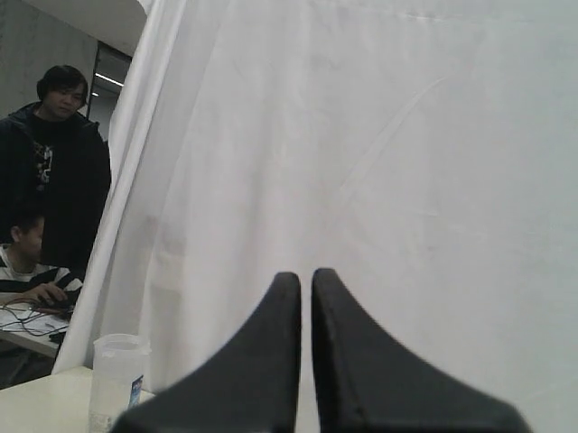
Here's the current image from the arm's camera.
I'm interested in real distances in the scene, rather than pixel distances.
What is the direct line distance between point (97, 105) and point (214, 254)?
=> about 465.3 centimeters
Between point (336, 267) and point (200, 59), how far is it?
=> about 54.2 centimeters
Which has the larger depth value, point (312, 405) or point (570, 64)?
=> point (312, 405)
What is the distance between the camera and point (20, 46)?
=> about 433.9 centimeters
